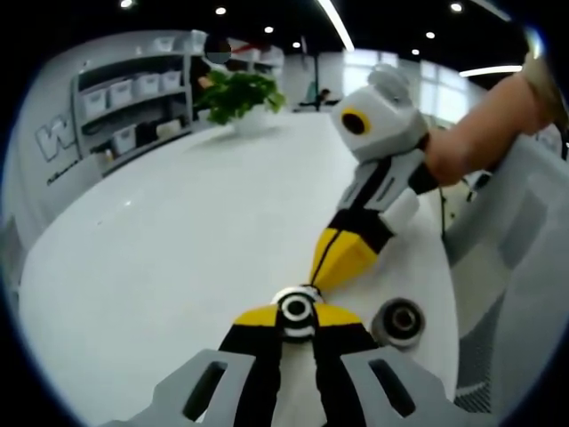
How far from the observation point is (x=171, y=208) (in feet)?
0.91

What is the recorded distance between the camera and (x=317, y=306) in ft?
0.36

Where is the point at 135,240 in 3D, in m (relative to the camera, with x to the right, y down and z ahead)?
(-0.234, 0.032, 0.210)

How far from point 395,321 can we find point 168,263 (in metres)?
0.23

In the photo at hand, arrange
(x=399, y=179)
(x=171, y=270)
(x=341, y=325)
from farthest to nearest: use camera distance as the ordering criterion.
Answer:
1. (x=171, y=270)
2. (x=399, y=179)
3. (x=341, y=325)

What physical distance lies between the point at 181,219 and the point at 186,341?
7.37 inches

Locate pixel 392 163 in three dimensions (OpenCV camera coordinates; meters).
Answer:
(0.086, -0.048, 0.142)

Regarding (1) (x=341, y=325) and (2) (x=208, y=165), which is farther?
(2) (x=208, y=165)

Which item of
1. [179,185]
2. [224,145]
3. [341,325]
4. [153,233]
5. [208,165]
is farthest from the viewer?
[224,145]

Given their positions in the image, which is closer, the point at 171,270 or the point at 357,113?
the point at 357,113

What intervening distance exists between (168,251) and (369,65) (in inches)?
208.50

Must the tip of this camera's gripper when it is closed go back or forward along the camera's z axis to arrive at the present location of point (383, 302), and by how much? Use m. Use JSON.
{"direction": "forward", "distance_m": 0.023}

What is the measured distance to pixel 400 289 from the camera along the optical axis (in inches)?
5.74

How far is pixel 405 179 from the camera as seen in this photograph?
11.7 centimetres

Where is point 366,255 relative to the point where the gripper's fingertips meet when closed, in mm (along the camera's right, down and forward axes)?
(48, -33, 7)

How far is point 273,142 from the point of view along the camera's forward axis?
584mm

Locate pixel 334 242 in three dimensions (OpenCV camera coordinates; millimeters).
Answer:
(32, 18, 138)

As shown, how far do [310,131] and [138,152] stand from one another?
1843 mm

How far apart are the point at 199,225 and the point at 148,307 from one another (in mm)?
132

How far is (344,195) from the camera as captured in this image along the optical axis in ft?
0.60

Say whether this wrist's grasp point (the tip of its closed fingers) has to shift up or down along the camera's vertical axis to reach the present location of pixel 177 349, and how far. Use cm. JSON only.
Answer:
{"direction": "down", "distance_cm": 4.6}

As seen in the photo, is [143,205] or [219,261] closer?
[219,261]

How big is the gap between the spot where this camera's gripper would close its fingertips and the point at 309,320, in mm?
14

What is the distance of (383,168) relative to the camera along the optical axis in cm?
15.5

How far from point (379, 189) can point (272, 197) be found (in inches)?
7.05

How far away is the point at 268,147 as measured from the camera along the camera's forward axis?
1.749ft

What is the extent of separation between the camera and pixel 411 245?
0.622 ft
